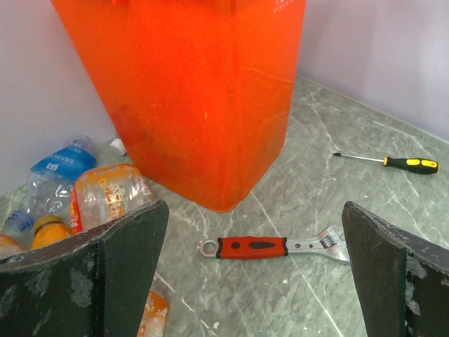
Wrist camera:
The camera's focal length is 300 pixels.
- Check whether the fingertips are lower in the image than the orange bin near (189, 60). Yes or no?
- Yes.
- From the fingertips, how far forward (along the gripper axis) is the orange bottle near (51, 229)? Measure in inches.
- Something like 4.8 inches.
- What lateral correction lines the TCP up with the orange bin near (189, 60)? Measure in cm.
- 7.5 centimeters left or so.
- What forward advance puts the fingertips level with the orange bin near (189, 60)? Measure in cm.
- About 20.2 centimeters along the axis.
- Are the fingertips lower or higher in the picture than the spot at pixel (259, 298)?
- In the picture, the fingertips appear higher than the spot at pixel (259, 298).
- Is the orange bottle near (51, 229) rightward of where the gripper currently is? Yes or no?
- no
